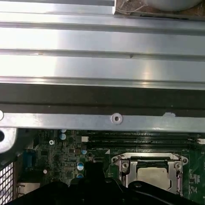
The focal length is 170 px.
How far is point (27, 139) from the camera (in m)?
0.151
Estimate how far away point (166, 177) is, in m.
0.214
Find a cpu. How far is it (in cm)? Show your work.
Pixel: (153, 176)
Edges: (137, 169), (170, 180)
Size in pixels = √((170 − 137)² + (180 − 169)²) = 35 px
Real size ≈ 4.5 cm
Depth = focal length × real size / size in pixels = 170 × 4.5 / 35 = 21.9 cm
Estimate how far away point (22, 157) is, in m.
0.202
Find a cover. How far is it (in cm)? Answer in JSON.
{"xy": [127, 164], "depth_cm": 21.4}
